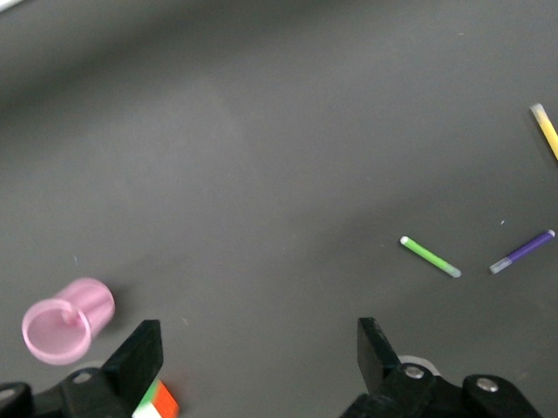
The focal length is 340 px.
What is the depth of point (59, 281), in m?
0.56
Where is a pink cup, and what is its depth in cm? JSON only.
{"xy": [61, 326], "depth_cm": 51.9}
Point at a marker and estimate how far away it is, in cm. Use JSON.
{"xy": [417, 248], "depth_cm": 59.7}
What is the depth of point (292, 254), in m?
0.59
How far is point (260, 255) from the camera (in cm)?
58.8
